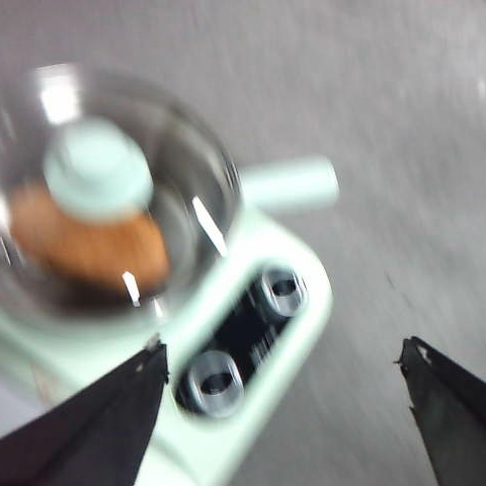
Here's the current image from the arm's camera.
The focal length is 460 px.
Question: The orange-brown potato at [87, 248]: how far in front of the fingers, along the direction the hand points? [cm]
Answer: roughly 12.4 cm

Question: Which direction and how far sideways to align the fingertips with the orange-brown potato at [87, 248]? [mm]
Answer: 107 mm to the left

